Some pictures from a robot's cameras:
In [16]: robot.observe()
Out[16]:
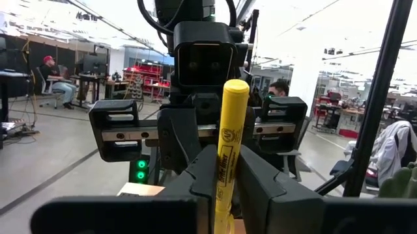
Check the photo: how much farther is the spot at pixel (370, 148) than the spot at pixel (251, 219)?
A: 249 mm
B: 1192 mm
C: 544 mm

C

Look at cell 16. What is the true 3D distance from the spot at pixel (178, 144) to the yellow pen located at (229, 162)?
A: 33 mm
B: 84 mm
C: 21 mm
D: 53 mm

B

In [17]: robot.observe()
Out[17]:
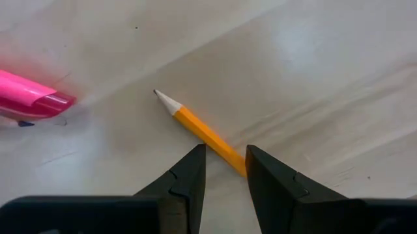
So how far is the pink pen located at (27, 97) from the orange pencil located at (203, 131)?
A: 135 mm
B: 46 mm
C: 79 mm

C

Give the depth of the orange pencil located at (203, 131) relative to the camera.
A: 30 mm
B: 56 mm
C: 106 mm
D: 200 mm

C

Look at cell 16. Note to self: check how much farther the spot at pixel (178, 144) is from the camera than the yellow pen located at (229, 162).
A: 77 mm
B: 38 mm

A

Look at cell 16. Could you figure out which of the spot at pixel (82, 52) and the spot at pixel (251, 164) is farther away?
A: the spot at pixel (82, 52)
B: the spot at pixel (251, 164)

A

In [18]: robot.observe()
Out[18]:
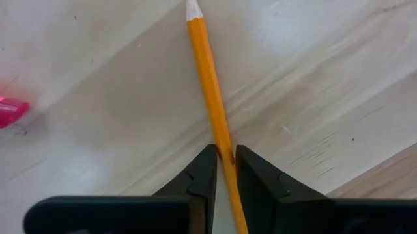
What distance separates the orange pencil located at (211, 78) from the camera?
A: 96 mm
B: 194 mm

A

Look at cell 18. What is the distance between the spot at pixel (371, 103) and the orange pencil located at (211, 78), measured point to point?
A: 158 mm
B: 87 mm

B

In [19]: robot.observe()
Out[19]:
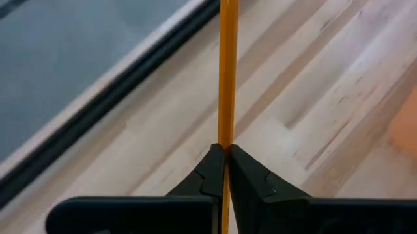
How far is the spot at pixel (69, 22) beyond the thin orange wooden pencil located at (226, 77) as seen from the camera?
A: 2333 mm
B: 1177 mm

B

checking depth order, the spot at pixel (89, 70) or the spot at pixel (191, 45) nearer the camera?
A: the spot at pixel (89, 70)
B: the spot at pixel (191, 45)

B

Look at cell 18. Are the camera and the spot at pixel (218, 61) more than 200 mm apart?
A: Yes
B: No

B

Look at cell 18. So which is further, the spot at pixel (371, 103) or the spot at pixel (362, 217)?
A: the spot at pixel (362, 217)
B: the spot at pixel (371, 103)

B

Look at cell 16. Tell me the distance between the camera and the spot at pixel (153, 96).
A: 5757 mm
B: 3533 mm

A

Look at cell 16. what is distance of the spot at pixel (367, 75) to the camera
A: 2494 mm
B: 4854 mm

B

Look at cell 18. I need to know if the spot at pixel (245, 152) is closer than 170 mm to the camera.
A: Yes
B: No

A

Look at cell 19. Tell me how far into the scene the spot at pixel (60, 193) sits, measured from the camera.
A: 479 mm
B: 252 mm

B

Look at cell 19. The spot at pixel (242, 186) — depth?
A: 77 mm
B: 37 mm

A

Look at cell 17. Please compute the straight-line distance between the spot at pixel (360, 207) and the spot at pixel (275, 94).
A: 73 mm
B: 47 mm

A

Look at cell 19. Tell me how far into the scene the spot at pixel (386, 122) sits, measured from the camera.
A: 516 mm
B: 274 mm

B

